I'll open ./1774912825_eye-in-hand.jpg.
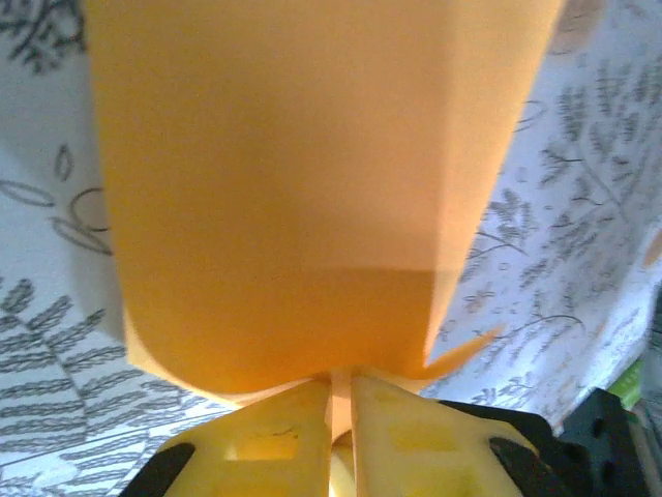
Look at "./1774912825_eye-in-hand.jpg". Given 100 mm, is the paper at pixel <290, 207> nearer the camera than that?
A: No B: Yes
B: Yes

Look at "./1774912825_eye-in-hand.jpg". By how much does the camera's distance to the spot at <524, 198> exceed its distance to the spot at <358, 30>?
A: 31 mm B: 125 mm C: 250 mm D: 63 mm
D: 63 mm

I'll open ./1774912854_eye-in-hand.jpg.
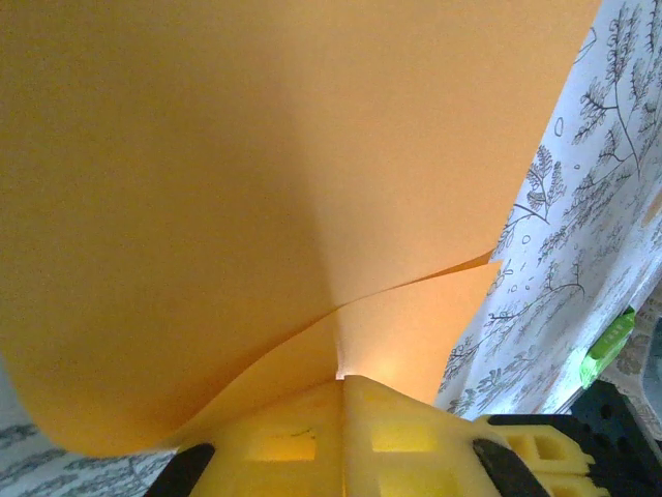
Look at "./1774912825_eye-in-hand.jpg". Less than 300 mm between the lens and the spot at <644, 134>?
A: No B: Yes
B: Yes

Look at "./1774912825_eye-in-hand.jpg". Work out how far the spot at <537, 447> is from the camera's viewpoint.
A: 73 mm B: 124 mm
B: 124 mm

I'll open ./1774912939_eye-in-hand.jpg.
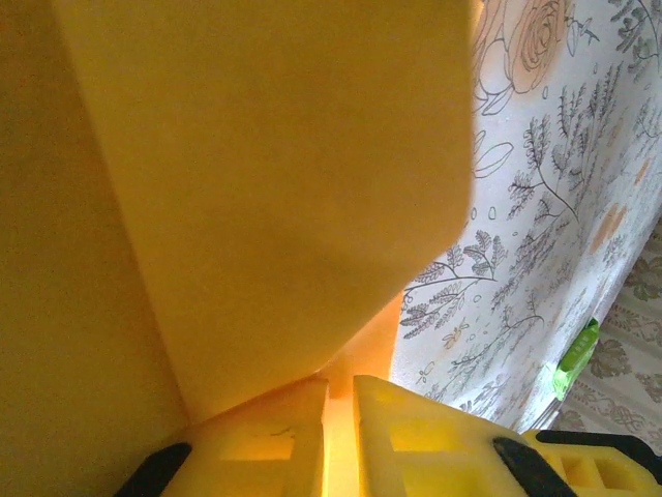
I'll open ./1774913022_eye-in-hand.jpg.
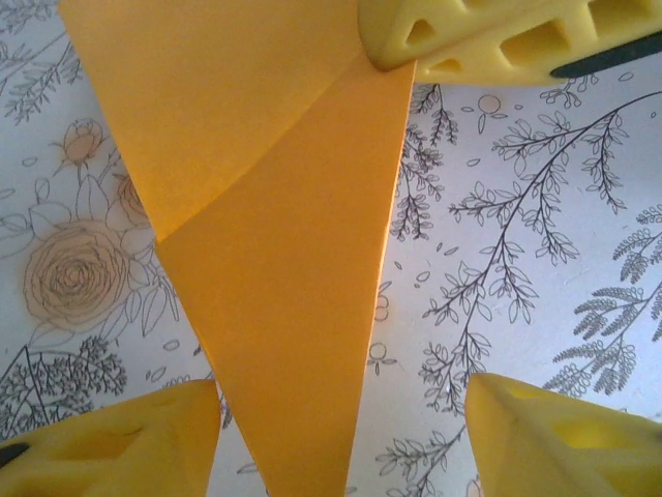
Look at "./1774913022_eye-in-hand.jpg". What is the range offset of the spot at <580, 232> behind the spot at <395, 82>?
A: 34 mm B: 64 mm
B: 64 mm

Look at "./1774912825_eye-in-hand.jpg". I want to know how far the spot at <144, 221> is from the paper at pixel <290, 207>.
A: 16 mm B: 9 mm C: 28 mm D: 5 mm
C: 28 mm

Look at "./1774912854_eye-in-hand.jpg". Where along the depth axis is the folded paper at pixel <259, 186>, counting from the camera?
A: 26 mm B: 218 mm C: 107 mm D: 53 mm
D: 53 mm

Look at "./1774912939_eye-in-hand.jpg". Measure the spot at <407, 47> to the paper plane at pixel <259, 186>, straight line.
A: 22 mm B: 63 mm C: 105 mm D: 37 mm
D: 37 mm

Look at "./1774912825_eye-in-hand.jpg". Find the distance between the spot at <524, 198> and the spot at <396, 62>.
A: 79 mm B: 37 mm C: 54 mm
A: 79 mm

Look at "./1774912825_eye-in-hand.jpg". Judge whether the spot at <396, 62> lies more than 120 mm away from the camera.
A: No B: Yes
A: No

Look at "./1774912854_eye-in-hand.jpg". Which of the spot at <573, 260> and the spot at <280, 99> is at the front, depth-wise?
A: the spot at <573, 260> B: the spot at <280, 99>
B: the spot at <280, 99>

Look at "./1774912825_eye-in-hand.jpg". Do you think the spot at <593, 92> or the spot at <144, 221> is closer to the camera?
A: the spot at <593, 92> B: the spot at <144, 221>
B: the spot at <144, 221>

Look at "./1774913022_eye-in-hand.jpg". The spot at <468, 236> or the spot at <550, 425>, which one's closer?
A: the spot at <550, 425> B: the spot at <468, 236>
A: the spot at <550, 425>

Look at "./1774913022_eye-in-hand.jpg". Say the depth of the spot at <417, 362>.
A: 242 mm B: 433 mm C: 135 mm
C: 135 mm

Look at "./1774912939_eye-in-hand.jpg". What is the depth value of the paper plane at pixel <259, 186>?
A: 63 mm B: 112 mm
A: 63 mm

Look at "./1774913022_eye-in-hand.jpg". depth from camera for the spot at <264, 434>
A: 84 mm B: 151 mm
A: 84 mm

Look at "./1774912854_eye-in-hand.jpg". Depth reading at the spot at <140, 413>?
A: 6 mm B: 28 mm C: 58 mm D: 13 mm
C: 58 mm

